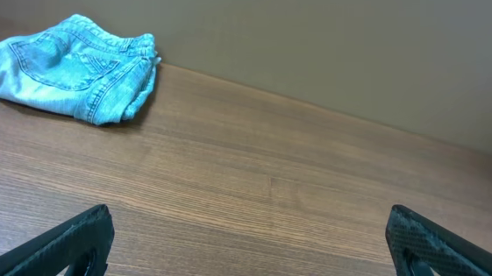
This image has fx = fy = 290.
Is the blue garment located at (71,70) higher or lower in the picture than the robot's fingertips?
The blue garment located at (71,70) is higher in the picture.
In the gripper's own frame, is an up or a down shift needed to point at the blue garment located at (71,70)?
You'd move down.
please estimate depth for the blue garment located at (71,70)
425 millimeters, roughly.
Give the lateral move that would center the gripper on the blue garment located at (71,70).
Something like 273 millimeters to the left.
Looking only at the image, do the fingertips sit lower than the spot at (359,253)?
No.
